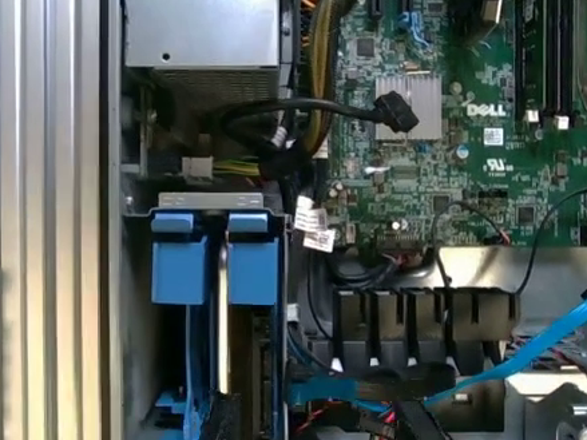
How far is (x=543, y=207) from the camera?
1.206 feet

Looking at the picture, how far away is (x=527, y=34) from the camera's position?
351 mm

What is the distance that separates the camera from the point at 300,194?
30.9 cm

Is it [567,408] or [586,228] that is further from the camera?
[586,228]

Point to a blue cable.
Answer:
(542,343)

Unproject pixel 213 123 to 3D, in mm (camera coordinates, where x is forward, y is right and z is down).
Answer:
(335, -52, -62)

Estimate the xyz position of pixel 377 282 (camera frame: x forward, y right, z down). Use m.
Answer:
(0.351, 0.055, 0.041)

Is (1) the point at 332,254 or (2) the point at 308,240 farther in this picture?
(1) the point at 332,254

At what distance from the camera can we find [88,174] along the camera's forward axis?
378 millimetres

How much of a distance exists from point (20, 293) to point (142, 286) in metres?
0.180

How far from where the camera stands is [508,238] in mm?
350

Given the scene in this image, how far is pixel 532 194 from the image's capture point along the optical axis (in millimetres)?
367

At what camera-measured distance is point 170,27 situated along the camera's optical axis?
0.693ft

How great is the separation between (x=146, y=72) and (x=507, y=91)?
25.6 centimetres

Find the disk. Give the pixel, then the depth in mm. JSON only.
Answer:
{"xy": [257, 349], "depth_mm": 231}

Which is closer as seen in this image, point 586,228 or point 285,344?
point 285,344

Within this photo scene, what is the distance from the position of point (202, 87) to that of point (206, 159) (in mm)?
45

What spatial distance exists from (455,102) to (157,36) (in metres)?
0.226

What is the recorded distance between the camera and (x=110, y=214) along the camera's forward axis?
0.684ft
